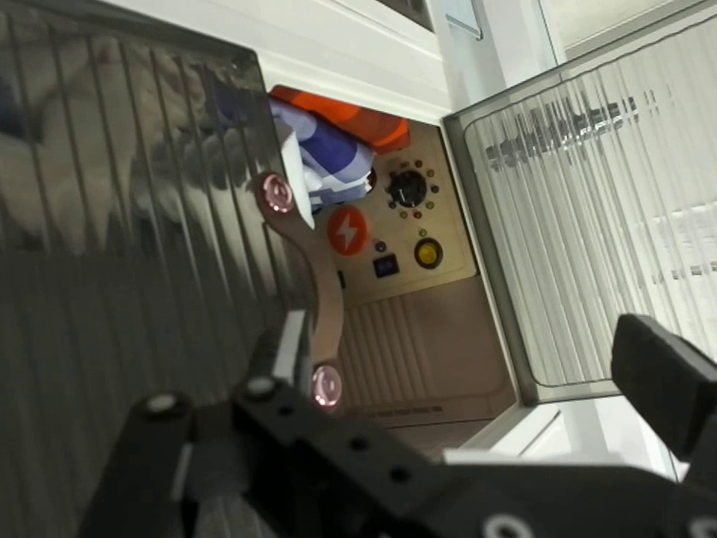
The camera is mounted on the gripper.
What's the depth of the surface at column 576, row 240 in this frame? 36.8 cm.
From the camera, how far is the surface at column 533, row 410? 37.5 cm.
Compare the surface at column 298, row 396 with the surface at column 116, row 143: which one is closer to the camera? The surface at column 298, row 396.
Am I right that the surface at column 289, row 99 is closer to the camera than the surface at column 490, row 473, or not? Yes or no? No.
